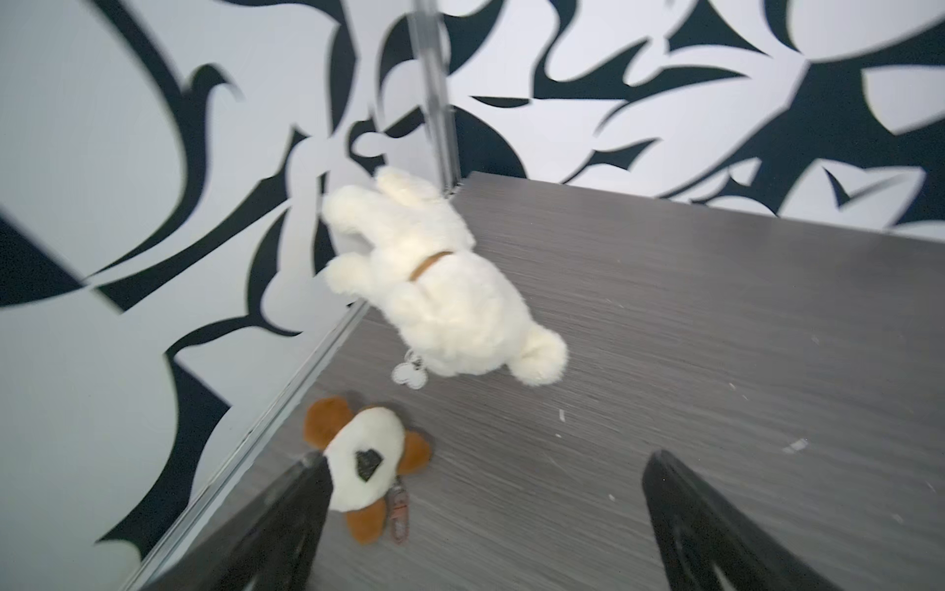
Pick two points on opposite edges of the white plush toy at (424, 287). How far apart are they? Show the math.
Real size ≈ 22.9 cm
Endpoints: (342, 187), (492, 370)
Size in the image = sqrt((492 - 342)^2 + (370 - 187)^2) = 237 px
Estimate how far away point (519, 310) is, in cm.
31.5
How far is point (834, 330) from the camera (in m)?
0.327
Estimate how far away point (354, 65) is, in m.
0.416
